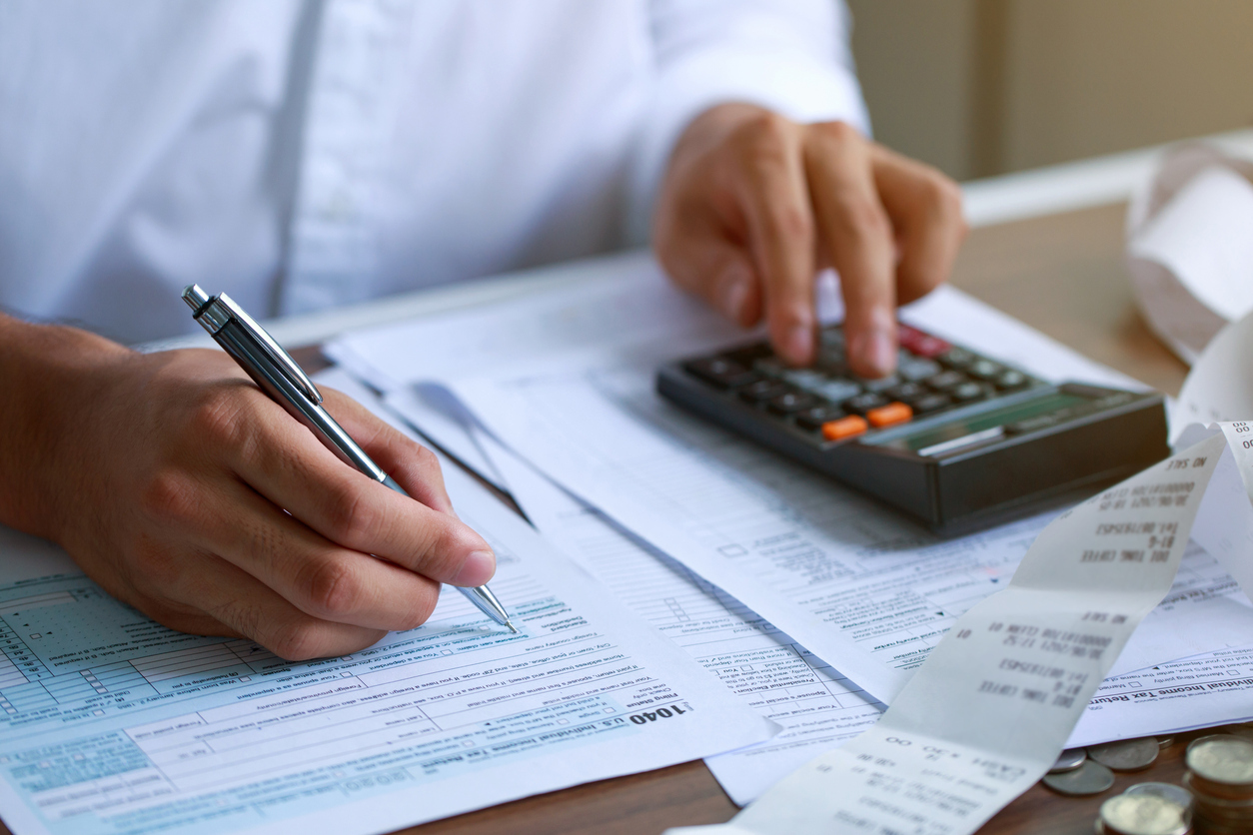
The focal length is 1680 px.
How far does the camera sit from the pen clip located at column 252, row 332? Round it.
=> 45 centimeters
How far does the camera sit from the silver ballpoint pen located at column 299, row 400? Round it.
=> 46 centimeters
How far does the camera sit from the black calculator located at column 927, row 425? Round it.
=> 55 centimeters
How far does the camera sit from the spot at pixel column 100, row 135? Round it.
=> 73 centimeters
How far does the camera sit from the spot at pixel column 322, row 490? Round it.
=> 44 centimeters
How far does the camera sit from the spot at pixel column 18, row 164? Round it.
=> 72 centimeters
